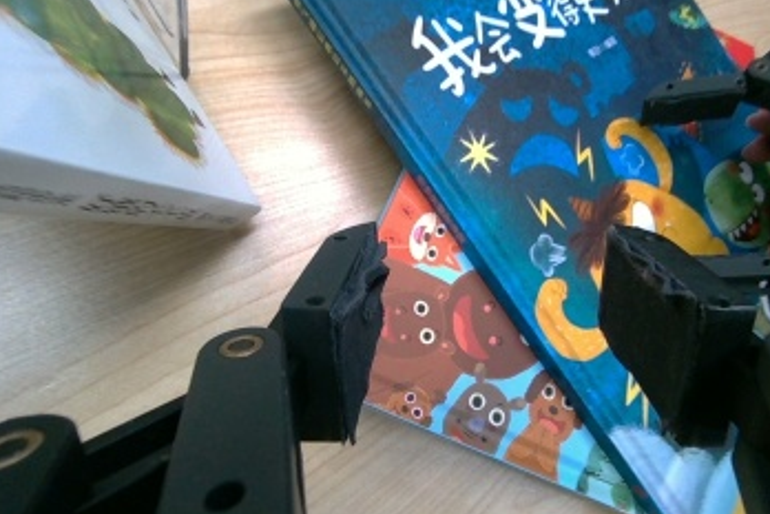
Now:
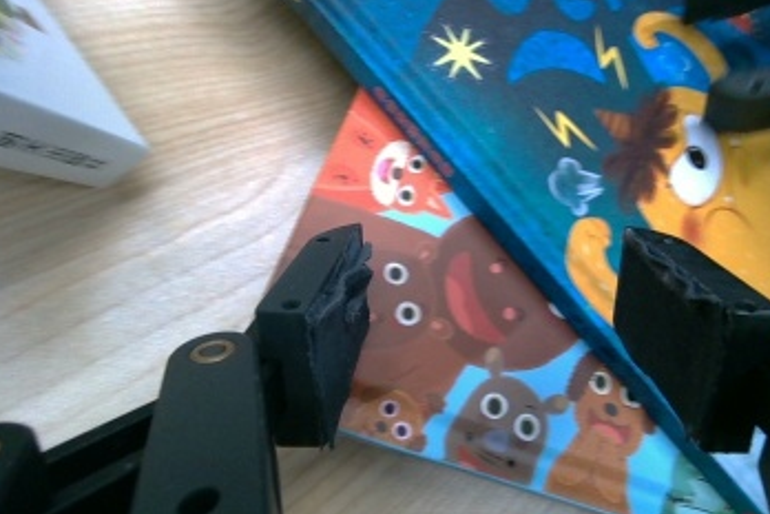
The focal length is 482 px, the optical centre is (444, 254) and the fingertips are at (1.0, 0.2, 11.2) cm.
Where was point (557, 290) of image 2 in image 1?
[527, 327]
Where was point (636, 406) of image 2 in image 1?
[570, 409]
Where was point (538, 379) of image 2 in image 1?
[507, 386]
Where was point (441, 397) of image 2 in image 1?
[444, 393]
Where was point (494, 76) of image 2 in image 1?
[500, 170]
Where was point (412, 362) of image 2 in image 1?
[427, 368]
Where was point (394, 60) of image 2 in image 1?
[433, 157]
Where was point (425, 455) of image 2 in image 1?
[431, 429]
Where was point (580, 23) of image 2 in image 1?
[566, 128]
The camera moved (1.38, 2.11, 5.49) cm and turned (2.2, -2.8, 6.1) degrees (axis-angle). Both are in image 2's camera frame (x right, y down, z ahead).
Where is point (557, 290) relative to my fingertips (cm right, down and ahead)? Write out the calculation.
In image 1: (527, 327)
Lens distortion: small
Without the rotation = (527, 327) rotated by (-2.2, 2.8, -6.1) degrees = (560, 336)
Disparity in y = 336 - 290 = 46 px
Pixels from centre = 336 - 254 = 82 px
Depth = (focal length * move down - pixels from centre * move ahead) / disparity = (482 * 2.11 - 82 * 5.49) / 46 = (1017.02 - 450.18) / 46 = 566.84 / 46 = 12.3 cm
Right of the camera = (x - centre x) * depth / focal length = (557 - 444) * 12.3 / 482 = 2.9 cm
Down from the camera = (y - centre y) * depth / focal length = (290 - 254) * 12.3 / 482 = 0.9 cm
From the fingertips = (right, down, depth) - fingertips = (2.9, 0.9, 12.3) - (1.0, 0.2, 11.2) = (1.9, 0.7, 1.1) cm
Between the fingers? maybe
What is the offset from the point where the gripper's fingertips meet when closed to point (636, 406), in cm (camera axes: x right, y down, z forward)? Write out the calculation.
In image 1: (570, 409)
Lens distortion: small
Without the rotation = (570, 409) rotated by (-2.2, 2.8, -6.1) degrees = (615, 416)
Disparity in x = 615 - 636 = -21 px
Pixels from centre = 615 - 444 = 171 px
Depth = (focal length * move right - pixels from centre * move ahead) / disparity = (482 * 1.38 - 171 * 5.49) / (-21) = (665.16 - 938.79) / (-21) = -273.63 / (-21) = 13.0 cm
Right of the camera = (x - centre x) * depth / focal length = (636 - 444) * 13.0 / 482 = 5.2 cm
Down from the camera = (y - centre y) * depth / focal length = (406 - 254) * 13.0 / 482 = 4.1 cm
From the fingertips = (right, down, depth) - fingertips = (5.2, 4.1, 13.0) - (1.0, 0.2, 11.2) = (4.2, 3.9, 1.8) cm
Between the fingers? no
